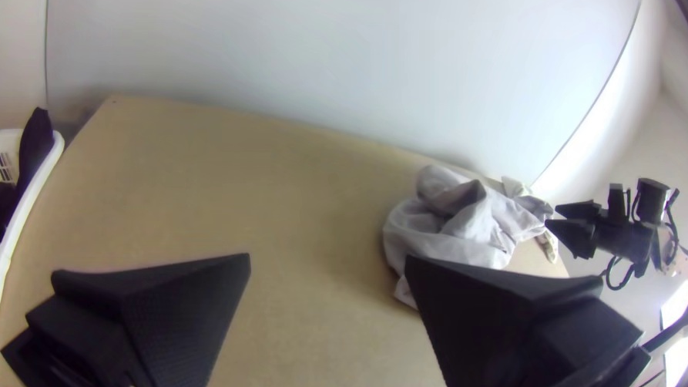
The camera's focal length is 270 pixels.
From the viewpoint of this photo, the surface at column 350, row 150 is 51.2 centimeters away.
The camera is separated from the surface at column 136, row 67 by 41.3 centimeters.
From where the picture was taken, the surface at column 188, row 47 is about 42.5 centimeters away.
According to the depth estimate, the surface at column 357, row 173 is 47.0 centimeters from the camera.
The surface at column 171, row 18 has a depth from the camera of 36.6 centimeters.
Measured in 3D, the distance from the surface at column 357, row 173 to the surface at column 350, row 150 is 6.4 centimeters.
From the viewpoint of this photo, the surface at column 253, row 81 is 52.5 centimeters away.
